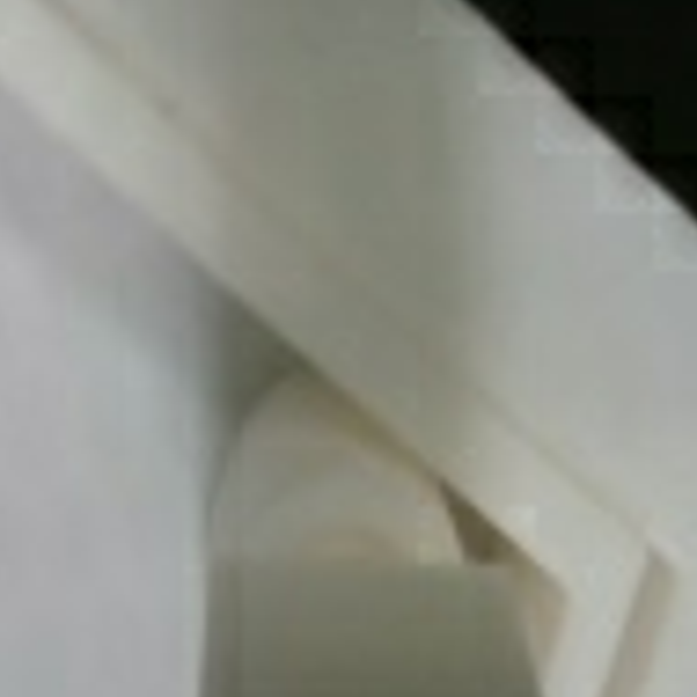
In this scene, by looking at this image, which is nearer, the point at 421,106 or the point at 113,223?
the point at 421,106

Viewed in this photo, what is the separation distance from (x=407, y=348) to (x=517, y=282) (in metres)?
0.012

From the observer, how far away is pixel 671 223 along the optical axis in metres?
0.125

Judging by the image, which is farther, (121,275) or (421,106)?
(121,275)

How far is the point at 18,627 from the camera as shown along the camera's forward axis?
152 mm

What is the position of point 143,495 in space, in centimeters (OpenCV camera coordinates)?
(-2.7, 1.1, 15.1)

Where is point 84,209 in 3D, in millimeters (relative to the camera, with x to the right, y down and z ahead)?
(-33, -10, 145)

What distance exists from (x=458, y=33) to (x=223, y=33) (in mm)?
24

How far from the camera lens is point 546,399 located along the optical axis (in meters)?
0.127

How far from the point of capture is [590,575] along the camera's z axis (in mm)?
130

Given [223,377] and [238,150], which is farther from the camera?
[223,377]

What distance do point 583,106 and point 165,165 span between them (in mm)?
60

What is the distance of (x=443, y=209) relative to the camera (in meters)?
0.122

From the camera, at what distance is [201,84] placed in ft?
0.389

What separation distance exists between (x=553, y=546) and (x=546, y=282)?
0.67 inches

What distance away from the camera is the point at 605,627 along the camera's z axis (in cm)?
13.1

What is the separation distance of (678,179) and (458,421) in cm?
4.5

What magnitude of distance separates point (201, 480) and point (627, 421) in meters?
0.055

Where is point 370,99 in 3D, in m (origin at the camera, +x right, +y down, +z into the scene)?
(0.002, -0.015, 0.120)

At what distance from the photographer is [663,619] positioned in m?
0.132

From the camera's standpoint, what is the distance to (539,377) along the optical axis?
0.126 metres
